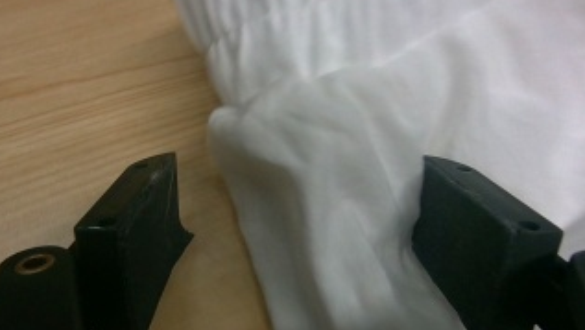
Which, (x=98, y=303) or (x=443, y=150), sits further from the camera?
(x=443, y=150)

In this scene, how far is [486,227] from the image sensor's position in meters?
0.078

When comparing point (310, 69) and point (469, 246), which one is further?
point (310, 69)

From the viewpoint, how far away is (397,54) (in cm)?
15.6

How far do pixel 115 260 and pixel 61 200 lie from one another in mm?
56

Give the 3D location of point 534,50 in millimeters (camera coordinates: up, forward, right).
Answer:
(48, 175, 100)

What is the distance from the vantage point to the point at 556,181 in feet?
0.435

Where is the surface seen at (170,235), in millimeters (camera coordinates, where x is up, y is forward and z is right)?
(-15, 85, -27)

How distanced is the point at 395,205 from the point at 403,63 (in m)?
0.073

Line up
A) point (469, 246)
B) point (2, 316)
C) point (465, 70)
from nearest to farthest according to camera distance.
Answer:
point (2, 316), point (469, 246), point (465, 70)

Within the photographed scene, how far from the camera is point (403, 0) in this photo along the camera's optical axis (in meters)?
0.164

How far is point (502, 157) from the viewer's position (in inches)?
5.23

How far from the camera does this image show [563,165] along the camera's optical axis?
13.9cm

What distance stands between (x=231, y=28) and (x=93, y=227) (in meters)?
0.084

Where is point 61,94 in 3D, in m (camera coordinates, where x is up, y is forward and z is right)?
(0.023, 0.123, -0.074)

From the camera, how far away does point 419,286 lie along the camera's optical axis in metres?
0.092

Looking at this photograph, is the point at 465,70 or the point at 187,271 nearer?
the point at 187,271

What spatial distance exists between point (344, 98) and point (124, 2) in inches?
3.69

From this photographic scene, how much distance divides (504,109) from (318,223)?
9.4 cm

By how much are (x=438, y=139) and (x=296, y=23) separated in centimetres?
6.0

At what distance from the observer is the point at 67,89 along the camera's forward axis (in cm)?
12.5

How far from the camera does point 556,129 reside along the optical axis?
15.1 cm

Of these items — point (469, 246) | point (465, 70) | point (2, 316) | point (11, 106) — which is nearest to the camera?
point (2, 316)
